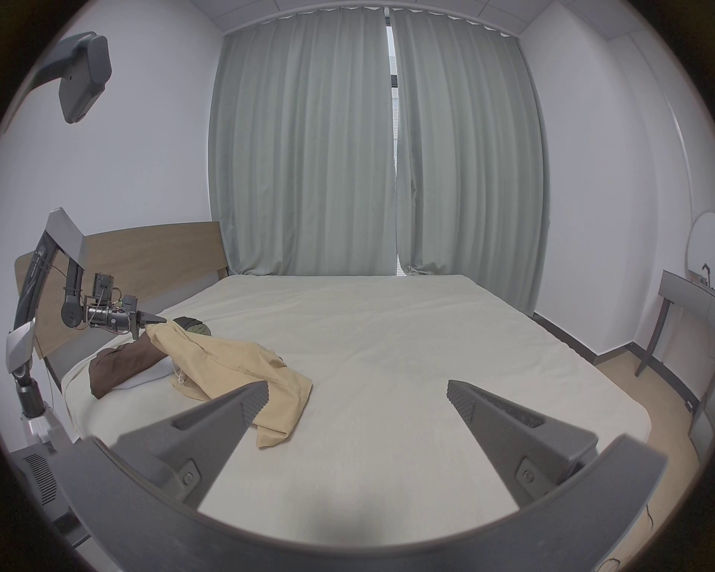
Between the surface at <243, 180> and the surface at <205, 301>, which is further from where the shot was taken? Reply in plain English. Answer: Of the two, the surface at <205, 301> and the surface at <243, 180>, the farther is the surface at <243, 180>.
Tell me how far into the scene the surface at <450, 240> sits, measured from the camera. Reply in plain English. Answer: Seen from the camera, the surface at <450, 240> lies at a depth of 1.36 metres.
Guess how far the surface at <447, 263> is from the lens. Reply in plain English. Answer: The camera is separated from the surface at <447, 263> by 1.42 metres.
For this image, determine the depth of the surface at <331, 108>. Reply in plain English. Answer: The depth at the surface at <331, 108> is 1.08 metres.
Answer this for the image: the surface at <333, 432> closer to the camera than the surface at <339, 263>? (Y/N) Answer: Y
